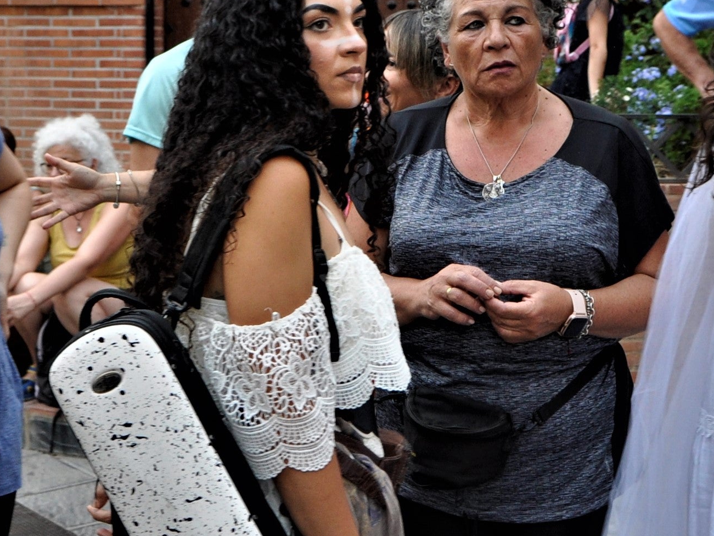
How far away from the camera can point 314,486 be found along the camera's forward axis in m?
2.13

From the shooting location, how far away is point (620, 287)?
2.80 meters

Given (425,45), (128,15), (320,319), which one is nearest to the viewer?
(320,319)

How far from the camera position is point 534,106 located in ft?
9.48

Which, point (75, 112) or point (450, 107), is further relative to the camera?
point (75, 112)

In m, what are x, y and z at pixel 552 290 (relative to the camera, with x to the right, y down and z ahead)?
(0.41, 0.05, 2.66)

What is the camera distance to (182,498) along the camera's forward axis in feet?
6.63

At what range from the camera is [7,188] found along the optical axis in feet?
11.2

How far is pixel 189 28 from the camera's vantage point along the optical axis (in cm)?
930

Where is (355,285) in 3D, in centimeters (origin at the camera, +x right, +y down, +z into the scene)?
(0, 3, 226)

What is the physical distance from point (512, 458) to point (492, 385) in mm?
161

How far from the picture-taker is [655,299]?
109 inches

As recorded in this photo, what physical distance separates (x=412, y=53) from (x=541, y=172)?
104 centimetres

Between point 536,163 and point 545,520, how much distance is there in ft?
2.54

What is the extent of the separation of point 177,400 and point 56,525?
11.3ft

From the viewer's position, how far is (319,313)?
215 cm

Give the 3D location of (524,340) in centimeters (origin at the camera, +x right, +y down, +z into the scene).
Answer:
(36, 15, 270)

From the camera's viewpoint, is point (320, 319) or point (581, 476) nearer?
point (320, 319)

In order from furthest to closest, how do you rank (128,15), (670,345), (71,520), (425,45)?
1. (128,15)
2. (71,520)
3. (425,45)
4. (670,345)

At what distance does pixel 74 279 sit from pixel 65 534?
41.6 inches

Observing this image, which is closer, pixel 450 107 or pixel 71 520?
pixel 450 107

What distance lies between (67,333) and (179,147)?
3.95 meters

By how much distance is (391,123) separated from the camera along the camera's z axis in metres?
3.04
